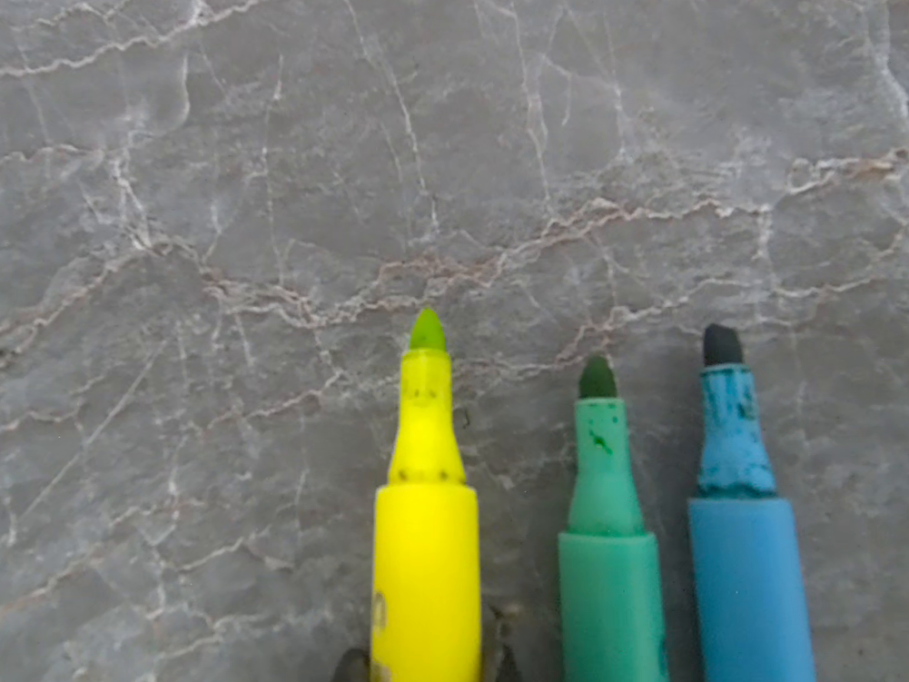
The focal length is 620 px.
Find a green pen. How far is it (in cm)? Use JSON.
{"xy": [615, 624], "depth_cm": 8.8}
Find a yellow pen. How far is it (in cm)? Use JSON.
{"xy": [426, 568], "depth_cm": 8.4}
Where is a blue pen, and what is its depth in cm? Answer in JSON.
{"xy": [755, 624], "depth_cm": 8.7}
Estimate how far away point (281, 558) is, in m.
0.102
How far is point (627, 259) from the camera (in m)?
0.112
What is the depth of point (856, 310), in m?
0.110
